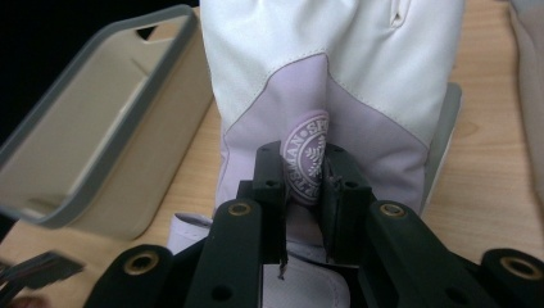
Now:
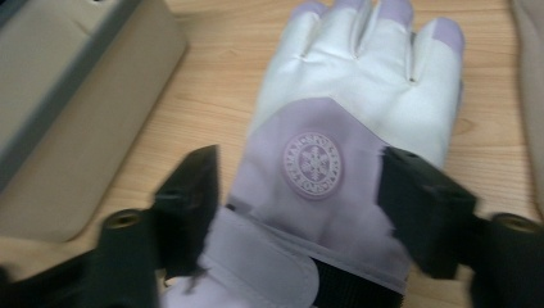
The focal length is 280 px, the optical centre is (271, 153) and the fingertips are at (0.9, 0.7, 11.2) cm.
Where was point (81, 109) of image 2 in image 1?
[145, 130]
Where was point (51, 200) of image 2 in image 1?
[124, 204]
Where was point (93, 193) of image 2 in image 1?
[153, 199]
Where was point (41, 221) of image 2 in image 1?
[117, 220]
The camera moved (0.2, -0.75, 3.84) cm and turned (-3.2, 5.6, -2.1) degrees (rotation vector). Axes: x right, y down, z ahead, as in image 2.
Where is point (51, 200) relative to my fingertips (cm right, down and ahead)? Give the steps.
In image 1: (124, 204)
Lens distortion: small
With the camera's turn undone = (124, 204) rotated by (3.2, -5.6, 2.1) degrees = (87, 184)
Parallax in x = 87 − 51 = 36 px
Pixels from centre = 87 − 271 = -184 px
Depth = (focal length × move right − pixels from centre × move ahead) ÷ parallax = (280 × 0.2 − (-184) × 3.84) ÷ 36 = (56 − (-706.56)) ÷ 36 = 762.56 ÷ 36 = 21.2 cm
Right of the camera = (x − centre x) × depth ÷ focal length = (51 − 271) × 21.2 ÷ 280 = -16.7 cm
Down from the camera = (y − centre y) × depth ÷ focal length = (200 − 153) × 21.2 ÷ 280 = 3.6 cm
Offset = (right, down, depth) − fingertips = (-16.7, 3.6, 21.2) − (0.9, 0.7, 11.2) = (-17.6, 2.9, 10.0) cm
Between the fingers? no
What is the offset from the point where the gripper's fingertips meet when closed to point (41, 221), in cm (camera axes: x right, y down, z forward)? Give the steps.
In image 1: (117, 220)
Lens distortion: small
With the camera's turn undone = (117, 220) rotated by (3.2, -5.6, 2.1) degrees = (79, 201)
Parallax in x = 79 − 41 = 38 px
Pixels from centre = 79 − 271 = -192 px
Depth = (focal length × move right − pixels from centre × move ahead) ÷ parallax = (280 × 0.2 − (-192) × 3.84) ÷ 38 = (56 − (-737.28)) ÷ 38 = 793.28 ÷ 38 = 20.9 cm
Right of the camera ≈ -17.4 cm
Down from the camera ≈ 5.1 cm
Offset = (right, down, depth) − fingertips = (-17.4, 5.1, 20.9) − (0.9, 0.7, 11.2) = (-18.3, 4.4, 9.7) cm
Between the fingers? no
